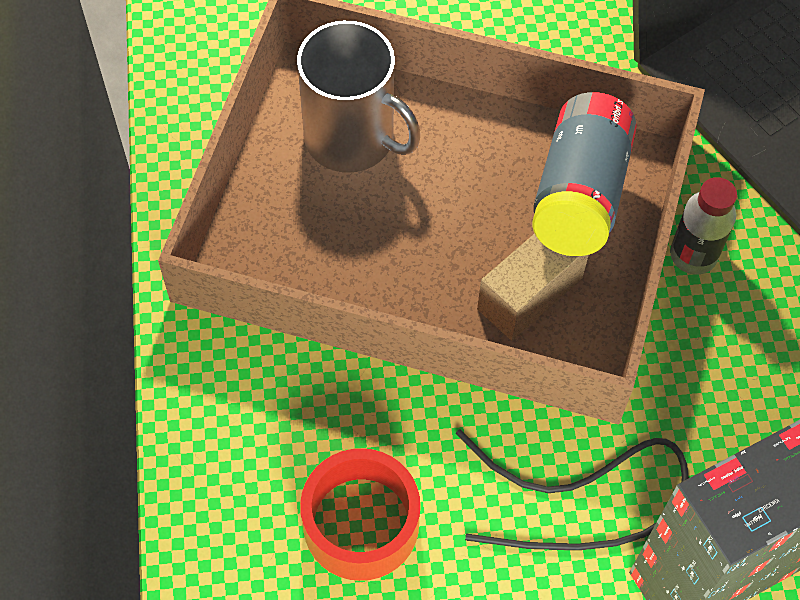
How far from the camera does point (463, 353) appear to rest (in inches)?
45.59

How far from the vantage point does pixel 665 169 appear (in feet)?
4.273

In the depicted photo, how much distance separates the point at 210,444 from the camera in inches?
46.43

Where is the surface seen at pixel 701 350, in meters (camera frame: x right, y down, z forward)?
(0.259, 0.043, 1.223)

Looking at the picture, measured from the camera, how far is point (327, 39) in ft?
4.083

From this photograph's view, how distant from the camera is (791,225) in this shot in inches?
50.24

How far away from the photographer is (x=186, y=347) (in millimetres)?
1219

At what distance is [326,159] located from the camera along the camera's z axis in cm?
128.6

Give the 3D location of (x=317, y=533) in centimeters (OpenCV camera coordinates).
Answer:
(-6.4, 18.0, 109.6)

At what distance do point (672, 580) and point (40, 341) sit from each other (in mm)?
590

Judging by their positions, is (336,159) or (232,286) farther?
(336,159)

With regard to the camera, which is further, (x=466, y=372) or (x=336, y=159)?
(x=336, y=159)

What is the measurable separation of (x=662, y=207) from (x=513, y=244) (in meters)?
0.142

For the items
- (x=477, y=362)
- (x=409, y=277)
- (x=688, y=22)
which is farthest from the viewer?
(x=688, y=22)

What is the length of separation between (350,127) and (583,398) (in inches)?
12.11

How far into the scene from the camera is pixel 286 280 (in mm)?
1246

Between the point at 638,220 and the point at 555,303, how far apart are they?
115mm
